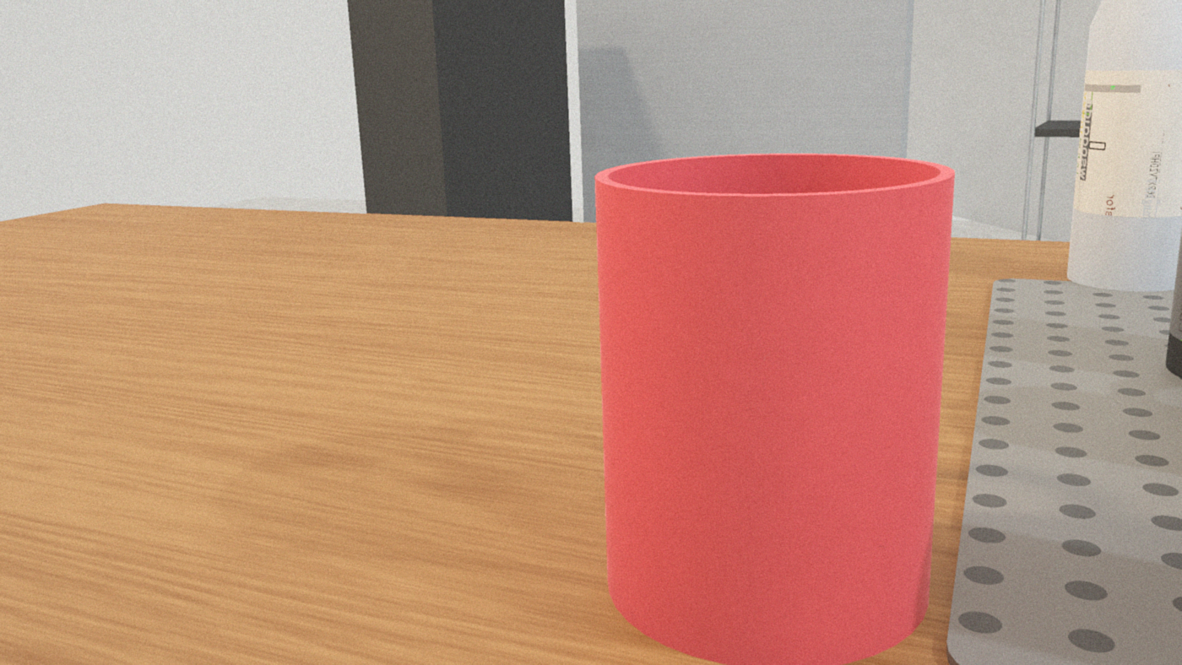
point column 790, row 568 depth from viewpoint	8.9 inches.
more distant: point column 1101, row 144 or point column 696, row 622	Point column 1101, row 144.
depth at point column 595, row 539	11.7 inches.
